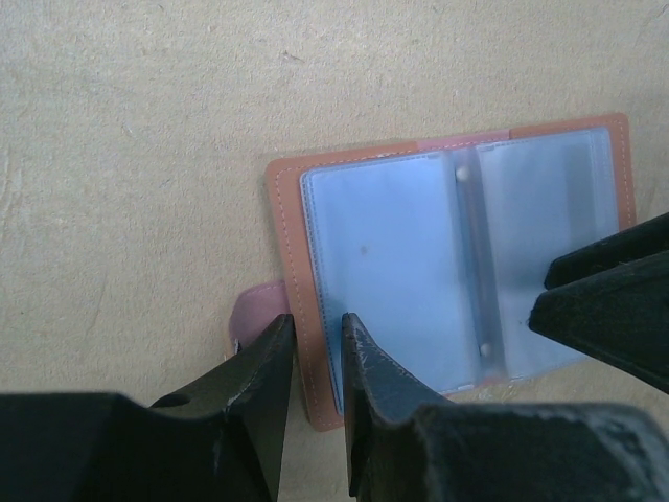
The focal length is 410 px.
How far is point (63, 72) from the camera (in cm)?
13.0
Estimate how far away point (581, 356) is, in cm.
17.4
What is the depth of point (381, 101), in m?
0.156
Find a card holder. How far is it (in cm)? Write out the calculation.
Position in the image: (435, 245)
Opposite edges: (452, 151), (487, 379)
Size in the image = √((487 - 452)² + (379 - 151)²) = 231 px
Real size ≈ 9.4 cm
Distance from the camera = focal length × real size / size in the image = 410 × 9.4 / 231 = 16.7 cm
